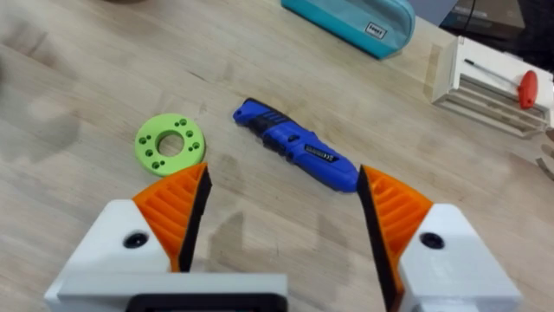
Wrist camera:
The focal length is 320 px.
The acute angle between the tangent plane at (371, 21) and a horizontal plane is 70°.
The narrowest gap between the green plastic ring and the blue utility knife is 4.8 cm.
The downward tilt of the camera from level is 73°.
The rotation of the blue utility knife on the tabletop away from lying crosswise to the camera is 35°.
